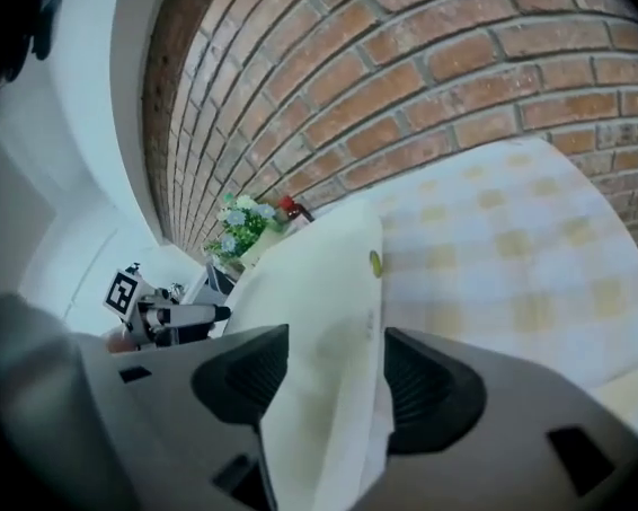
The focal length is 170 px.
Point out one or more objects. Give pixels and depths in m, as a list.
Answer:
- folder [320,280]: 0.186 m

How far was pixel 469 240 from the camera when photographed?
14.1cm

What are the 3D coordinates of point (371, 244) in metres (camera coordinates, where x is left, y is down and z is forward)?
(-0.058, -0.012, 0.182)

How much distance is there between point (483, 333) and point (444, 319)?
0.04 metres

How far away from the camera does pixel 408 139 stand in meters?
0.23

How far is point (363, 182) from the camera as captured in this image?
1.109ft

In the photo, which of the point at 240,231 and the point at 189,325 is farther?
the point at 240,231

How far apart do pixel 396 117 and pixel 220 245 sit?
1.426 ft

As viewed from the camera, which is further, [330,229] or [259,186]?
[259,186]

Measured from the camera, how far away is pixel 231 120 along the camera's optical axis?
0.32m

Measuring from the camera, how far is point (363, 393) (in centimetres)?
11.3

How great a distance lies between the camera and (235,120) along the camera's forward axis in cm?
31.3

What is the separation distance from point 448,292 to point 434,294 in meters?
0.01

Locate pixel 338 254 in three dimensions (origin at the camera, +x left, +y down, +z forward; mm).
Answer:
(-22, -1, 190)

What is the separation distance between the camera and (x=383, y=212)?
26.5cm

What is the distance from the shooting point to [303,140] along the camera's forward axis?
0.31 metres

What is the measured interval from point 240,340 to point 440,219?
233 mm
